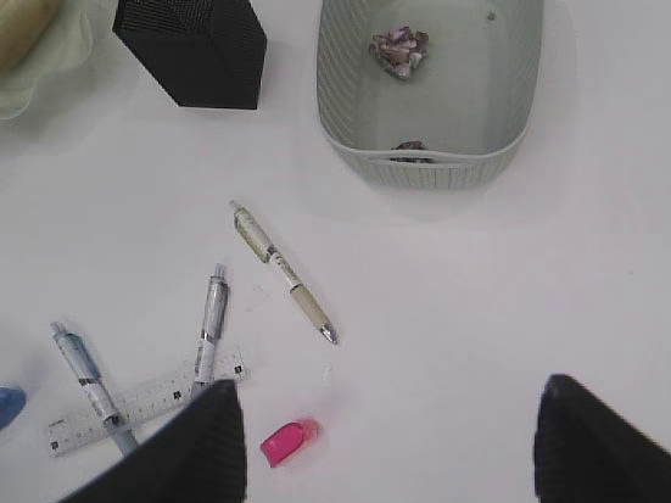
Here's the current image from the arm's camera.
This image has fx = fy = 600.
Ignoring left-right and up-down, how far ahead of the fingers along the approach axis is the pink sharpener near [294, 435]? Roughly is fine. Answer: Approximately 0.23 metres.
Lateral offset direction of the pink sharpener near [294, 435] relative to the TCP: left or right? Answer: Looks like left.
